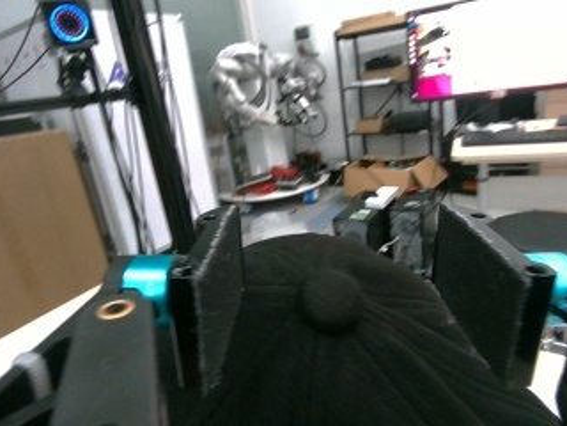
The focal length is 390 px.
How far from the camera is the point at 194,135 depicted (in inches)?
92.19

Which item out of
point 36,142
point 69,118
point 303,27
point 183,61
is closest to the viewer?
point 36,142

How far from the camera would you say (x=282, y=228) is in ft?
8.596

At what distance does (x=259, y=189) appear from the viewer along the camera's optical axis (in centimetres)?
295.2

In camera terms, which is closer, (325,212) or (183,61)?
(183,61)

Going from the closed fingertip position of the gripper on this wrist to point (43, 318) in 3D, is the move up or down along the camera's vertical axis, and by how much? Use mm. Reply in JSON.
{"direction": "down", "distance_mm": 178}

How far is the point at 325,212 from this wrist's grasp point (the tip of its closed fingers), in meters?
2.707

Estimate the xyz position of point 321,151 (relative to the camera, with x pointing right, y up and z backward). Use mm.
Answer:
(345, 549, -3454)

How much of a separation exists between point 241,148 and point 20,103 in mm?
2013

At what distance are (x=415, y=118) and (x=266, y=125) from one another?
1105mm

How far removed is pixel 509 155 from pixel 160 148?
3.908 feet

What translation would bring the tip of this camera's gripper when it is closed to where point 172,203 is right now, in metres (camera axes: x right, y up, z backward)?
(-0.424, 0.043, -1.342)

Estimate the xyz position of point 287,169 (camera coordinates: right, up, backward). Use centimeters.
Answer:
(3.7, 33.4, -296.8)

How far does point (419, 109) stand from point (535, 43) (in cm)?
154.9

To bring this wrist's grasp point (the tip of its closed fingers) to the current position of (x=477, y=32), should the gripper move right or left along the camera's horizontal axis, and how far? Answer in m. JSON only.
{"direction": "right", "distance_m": 0.728}

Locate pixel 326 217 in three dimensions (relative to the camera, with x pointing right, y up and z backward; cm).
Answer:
(30.7, -3.1, -270.4)

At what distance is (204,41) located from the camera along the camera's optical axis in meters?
3.054

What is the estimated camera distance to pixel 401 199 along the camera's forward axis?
5.909ft

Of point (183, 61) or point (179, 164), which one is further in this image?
point (183, 61)

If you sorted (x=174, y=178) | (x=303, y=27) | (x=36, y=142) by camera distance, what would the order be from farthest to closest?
(x=303, y=27), (x=36, y=142), (x=174, y=178)

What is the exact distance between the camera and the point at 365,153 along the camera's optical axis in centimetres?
336.4

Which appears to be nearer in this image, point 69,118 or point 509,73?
point 509,73

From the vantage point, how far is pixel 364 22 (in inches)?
110.75

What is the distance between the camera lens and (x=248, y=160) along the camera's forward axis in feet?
10.105

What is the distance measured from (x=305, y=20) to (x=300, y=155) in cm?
110.5

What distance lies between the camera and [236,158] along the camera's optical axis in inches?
119.16

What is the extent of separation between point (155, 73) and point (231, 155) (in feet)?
5.434
